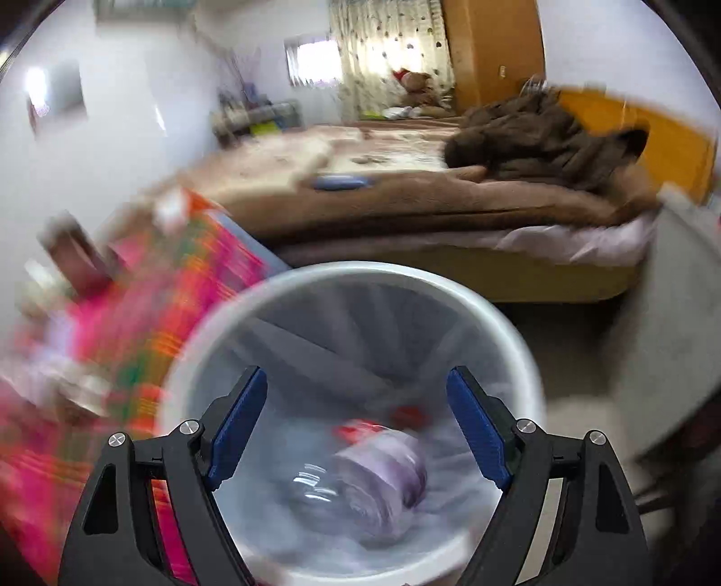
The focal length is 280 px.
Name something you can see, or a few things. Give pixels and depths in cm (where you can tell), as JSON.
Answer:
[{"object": "plastic bottle", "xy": [374, 478]}, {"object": "bin", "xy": [289, 280], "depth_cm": 25.6}]

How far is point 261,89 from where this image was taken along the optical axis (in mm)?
2001

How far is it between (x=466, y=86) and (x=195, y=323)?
2181 mm

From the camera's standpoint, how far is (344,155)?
0.912 meters

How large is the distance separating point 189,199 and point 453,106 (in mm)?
2375

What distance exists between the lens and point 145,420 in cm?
15.8

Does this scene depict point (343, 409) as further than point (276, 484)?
Yes

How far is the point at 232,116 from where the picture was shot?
1.959 m

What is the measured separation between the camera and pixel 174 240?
38.7 centimetres

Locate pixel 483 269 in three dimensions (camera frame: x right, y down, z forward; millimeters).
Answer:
(261, -64, 515)

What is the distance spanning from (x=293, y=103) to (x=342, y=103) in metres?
0.474

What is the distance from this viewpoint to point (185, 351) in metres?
0.201

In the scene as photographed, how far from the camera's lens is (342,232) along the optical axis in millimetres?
512

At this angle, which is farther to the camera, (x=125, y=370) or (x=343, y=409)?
(x=343, y=409)

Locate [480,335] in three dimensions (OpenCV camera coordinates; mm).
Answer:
(93, 25, 189)

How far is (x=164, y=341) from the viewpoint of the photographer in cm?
21.9

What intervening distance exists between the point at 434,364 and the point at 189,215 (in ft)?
1.588

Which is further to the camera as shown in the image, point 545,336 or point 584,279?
point 545,336
